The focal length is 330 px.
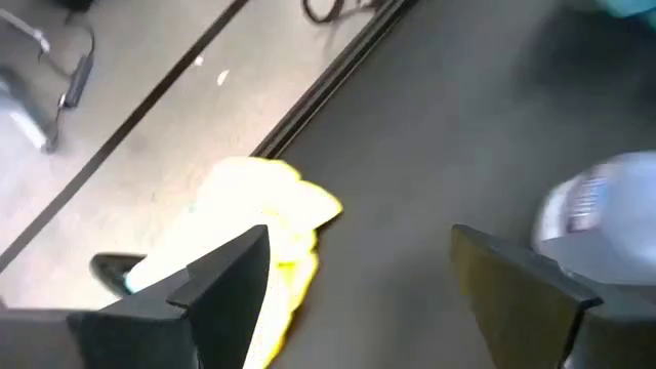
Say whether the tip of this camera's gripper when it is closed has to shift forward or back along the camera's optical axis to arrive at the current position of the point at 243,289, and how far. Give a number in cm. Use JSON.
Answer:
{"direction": "back", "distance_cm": 2.7}

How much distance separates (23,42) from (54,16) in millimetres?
243

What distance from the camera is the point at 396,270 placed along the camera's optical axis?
1.268 feet

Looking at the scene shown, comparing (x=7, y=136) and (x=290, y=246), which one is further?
(x=7, y=136)

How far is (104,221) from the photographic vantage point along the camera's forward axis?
1549 millimetres

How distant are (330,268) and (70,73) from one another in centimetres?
215.6

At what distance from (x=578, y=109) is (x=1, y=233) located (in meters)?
2.36

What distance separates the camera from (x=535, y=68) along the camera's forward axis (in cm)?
40.9

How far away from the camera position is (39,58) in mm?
1902

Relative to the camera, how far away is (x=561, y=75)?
1.313 ft

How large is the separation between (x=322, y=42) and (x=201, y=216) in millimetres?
1362

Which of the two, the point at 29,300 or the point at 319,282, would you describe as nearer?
the point at 319,282

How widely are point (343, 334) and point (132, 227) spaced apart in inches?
57.14

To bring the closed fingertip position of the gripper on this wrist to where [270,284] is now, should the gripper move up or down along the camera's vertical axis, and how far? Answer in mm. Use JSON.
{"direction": "down", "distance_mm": 85}

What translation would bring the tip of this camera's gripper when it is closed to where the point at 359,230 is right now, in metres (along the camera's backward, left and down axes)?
(-0.298, -0.025, 0.033)

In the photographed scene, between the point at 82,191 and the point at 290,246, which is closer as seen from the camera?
the point at 290,246

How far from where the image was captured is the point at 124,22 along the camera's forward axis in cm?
184.0

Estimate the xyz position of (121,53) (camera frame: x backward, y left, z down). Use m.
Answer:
(-1.785, 1.138, -0.729)

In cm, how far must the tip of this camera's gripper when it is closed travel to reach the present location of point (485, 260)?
3.8

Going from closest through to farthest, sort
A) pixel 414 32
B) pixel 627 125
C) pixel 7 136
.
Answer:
pixel 627 125, pixel 414 32, pixel 7 136

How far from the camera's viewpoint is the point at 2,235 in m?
1.66

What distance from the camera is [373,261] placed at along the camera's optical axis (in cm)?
39.4

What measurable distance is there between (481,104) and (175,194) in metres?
1.41

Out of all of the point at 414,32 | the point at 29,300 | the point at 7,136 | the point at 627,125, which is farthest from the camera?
the point at 7,136

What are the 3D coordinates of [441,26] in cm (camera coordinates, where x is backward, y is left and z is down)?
(-45.2, -15.2, -22.2)

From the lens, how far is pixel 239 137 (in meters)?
1.50

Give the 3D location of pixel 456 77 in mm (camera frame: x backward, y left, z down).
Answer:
(-429, -163, -143)
